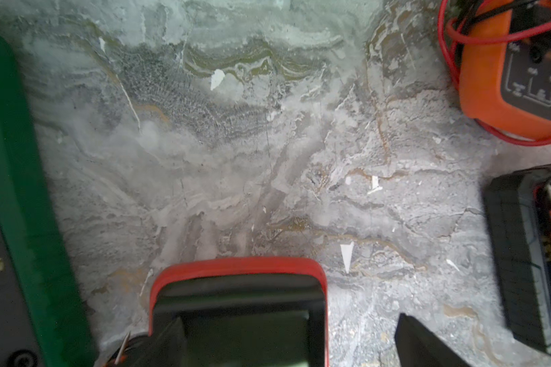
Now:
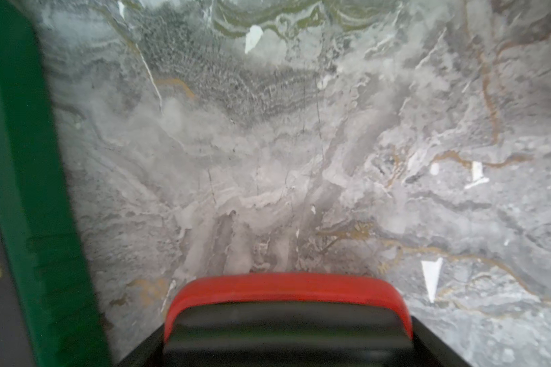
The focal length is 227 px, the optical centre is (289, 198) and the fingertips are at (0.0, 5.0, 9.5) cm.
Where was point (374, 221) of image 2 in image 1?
[308, 217]
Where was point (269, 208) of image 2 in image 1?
[231, 209]
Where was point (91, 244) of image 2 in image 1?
[73, 242]
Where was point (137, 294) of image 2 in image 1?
[117, 282]
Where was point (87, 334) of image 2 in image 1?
[75, 316]
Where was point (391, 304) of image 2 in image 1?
[314, 272]
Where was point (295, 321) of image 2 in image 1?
[248, 287]
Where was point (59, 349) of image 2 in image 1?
[57, 326]
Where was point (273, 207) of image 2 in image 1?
[234, 208]
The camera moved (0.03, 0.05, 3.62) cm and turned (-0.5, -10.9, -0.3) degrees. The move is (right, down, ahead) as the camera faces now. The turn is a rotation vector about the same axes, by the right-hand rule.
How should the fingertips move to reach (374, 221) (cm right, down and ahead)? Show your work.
Same point in image 1: (308, 217)
Lens distortion: small
With the camera's turn undone = (308, 217) rotated by (0.5, 10.9, 0.3) degrees = (353, 216)
Disparity in x = 353 - 374 = -21 px
Pixels from centre = 353 - 289 = 64 px
Depth = (focal length · move right - pixels from centre · move ahead) / disparity = (227 · 0.03 - 64 · 3.62) / (-21) = (6.81 - 231.68) / (-21) = -224.87 / (-21) = 10.7 cm
Right of the camera = (x - centre x) · depth / focal length = (374 - 289) · 10.7 / 227 = 4.0 cm
Down from the camera = (y - centre y) · depth / focal length = (221 - 198) · 10.7 / 227 = 1.1 cm
From the fingertips = (right, down, depth) - fingertips = (4.0, 1.1, 10.7) - (0.0, 5.0, 9.5) = (4.0, -3.9, 1.2) cm
If I closed now, would that point be between the fingertips? no
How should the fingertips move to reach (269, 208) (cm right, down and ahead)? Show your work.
Same point in image 1: (231, 209)
Lens distortion: small
With the camera's turn undone = (231, 209) rotated by (0.5, 10.9, 0.3) degrees = (275, 207)
Disparity in x = 275 - 269 = 6 px, too small to triangulate
Depth by eye ≈ 10.2 cm
Right of the camera = (x - centre x) · depth / focal length = (269 - 289) · 10.2 / 227 = -0.9 cm
Down from the camera = (y - centre y) · depth / focal length = (208 - 198) · 10.2 / 227 = 0.4 cm
From the fingertips = (right, down, depth) - fingertips = (-0.9, 0.4, 10.2) - (0.0, 5.0, 9.5) = (-0.9, -4.6, 0.7) cm
If I closed now, would that point be between the fingertips? no
